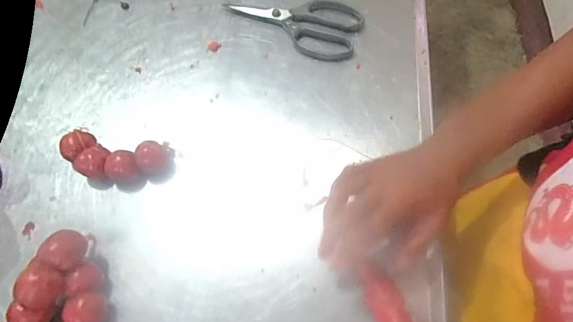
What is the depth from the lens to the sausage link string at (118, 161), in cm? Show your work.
Edge pixels: (58, 149), (171, 166)
Actual size across the view ≈ 13.1 cm
Size in the image = sqrt((171 - 58)^2 + (166 - 149)^2) = 114 px
Focal length ≈ 390 px
Depth = focal length * actual size / size in the image = 390 * 13.1 / 114 = 44.8 cm
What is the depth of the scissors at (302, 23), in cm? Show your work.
Edge pixels: (230, 13), (360, 14)
Actual size across the view ≈ 18.8 cm
Size in the image = sqrt((360 - 230)^2 + (14 - 13)^2) = 130 px
Depth = focal length * actual size / size in the image = 390 * 18.8 / 130 = 56.4 cm
